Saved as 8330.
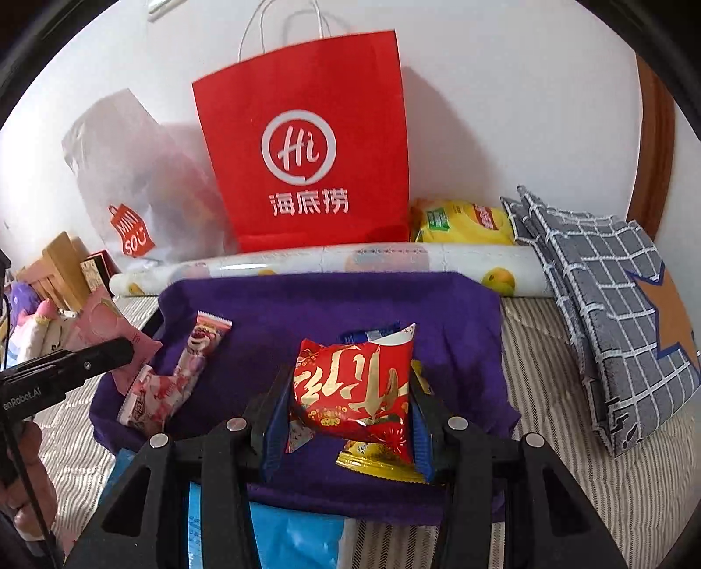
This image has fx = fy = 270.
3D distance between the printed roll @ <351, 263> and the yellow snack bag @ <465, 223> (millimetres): 162
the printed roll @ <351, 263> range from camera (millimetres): 270
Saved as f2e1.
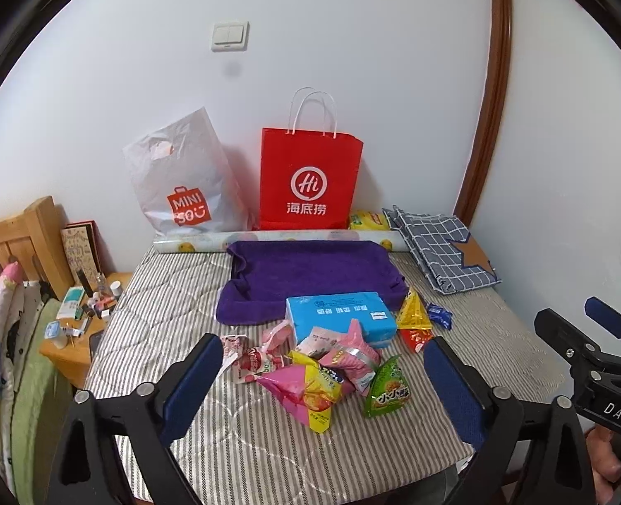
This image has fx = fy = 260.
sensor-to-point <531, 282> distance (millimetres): 524
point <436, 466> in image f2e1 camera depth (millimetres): 207
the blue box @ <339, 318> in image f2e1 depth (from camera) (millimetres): 356
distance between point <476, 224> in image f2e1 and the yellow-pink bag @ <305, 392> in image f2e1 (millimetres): 826
